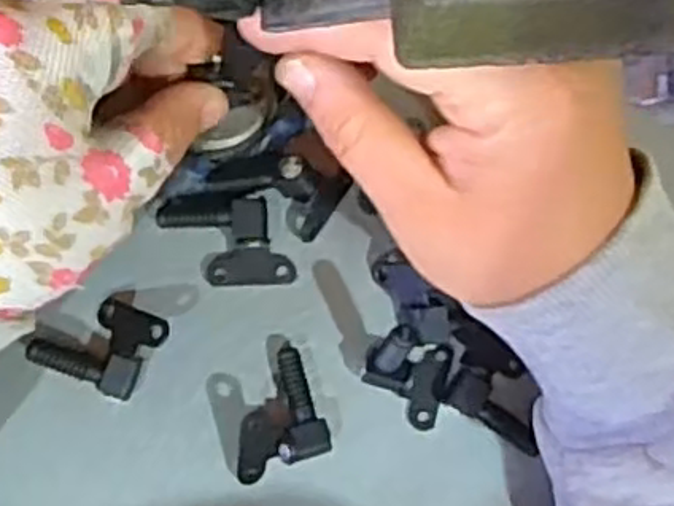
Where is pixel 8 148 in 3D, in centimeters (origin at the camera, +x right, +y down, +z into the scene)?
(-7.9, -2.5, 23.5)

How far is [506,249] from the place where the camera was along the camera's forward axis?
0.267 metres

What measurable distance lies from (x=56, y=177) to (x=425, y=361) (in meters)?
0.149

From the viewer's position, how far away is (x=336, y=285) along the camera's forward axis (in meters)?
0.337

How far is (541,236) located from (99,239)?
0.116 meters

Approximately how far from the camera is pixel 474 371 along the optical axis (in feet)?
1.103

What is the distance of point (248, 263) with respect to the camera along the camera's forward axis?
0.331 metres

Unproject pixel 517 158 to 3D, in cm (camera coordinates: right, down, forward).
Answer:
(4.5, -2.4, 25.3)

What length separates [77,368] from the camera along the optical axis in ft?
1.021

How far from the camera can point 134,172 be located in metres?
0.268

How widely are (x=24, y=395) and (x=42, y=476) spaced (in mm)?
27

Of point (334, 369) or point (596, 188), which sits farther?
point (334, 369)

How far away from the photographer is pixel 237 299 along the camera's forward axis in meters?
0.330

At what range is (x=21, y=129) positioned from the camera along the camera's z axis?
236 millimetres

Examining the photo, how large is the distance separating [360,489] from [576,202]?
12.7 cm

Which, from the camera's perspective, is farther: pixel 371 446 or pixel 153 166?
pixel 371 446

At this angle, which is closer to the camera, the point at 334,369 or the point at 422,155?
the point at 422,155

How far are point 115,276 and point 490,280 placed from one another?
4.95 inches

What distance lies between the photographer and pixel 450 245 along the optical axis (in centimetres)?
27.3

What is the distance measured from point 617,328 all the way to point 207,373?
0.131 metres

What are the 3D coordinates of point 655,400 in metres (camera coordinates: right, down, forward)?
(0.087, 0.041, 0.281)
